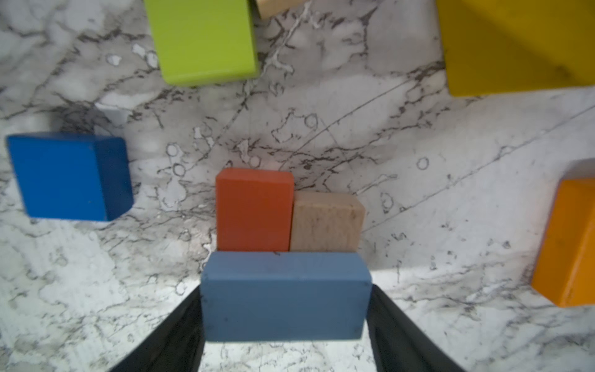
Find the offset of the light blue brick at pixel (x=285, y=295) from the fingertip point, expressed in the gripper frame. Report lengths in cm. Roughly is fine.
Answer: left by 0 cm, then up by 2 cm, then back by 1 cm
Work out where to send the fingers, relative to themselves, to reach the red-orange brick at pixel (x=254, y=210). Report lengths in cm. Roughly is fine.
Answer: left by 1 cm, then up by 4 cm, then forward by 1 cm
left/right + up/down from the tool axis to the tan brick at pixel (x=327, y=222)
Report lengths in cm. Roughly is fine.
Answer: right by 2 cm, then up by 4 cm
